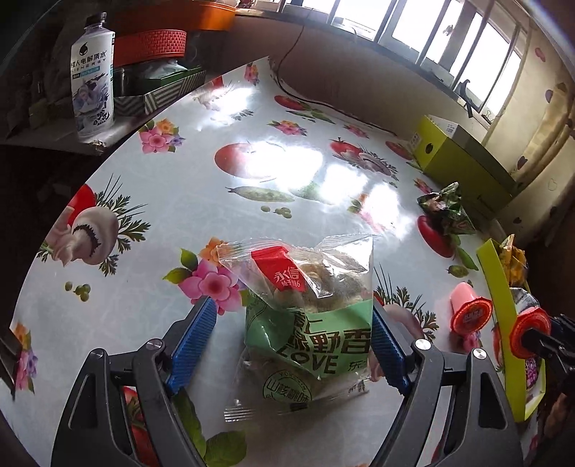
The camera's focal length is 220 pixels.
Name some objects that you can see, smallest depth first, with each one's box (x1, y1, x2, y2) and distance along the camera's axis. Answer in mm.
green snack packet: [218, 235, 373, 403], 84 mm
striped box: [114, 70, 206, 117], 233 mm
green snack packet: [417, 182, 475, 235], 234 mm

